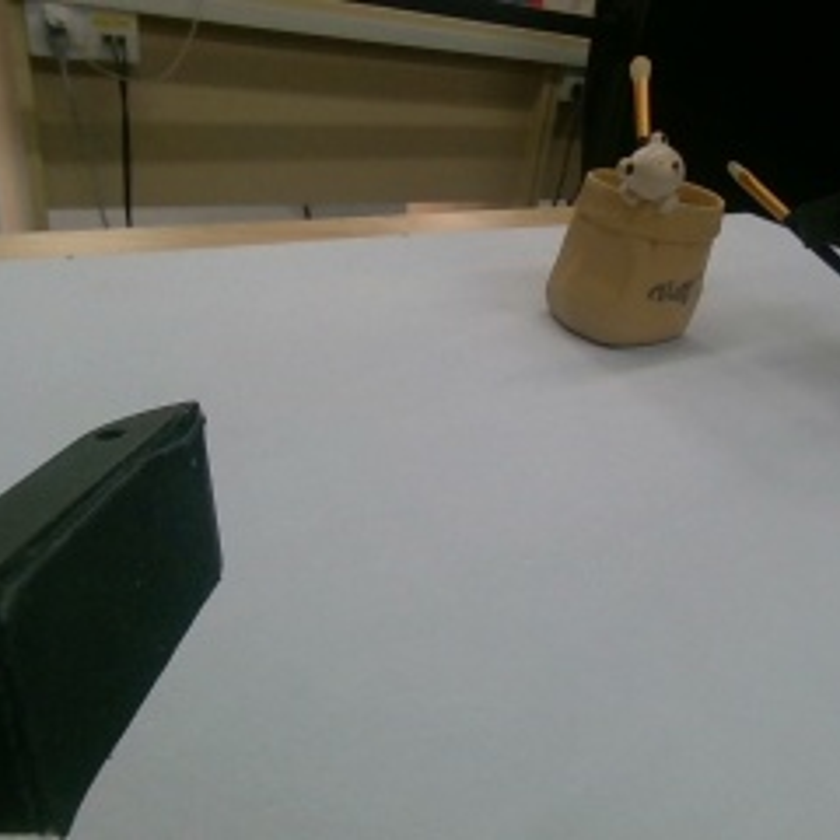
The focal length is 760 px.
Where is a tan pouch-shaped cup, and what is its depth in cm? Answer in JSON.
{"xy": [638, 250], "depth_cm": 37.7}
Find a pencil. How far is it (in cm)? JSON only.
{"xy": [838, 264], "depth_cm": 42.1}
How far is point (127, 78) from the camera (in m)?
1.37
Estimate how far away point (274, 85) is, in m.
1.53
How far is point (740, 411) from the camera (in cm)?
36.3
